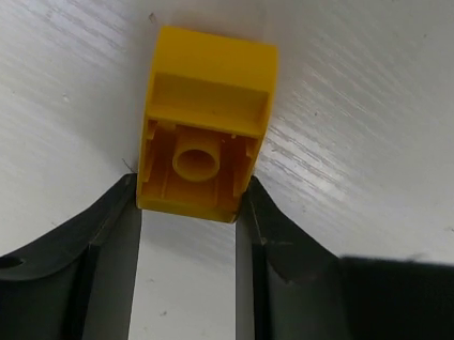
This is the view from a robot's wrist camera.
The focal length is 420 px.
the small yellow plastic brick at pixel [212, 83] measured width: 31 mm.
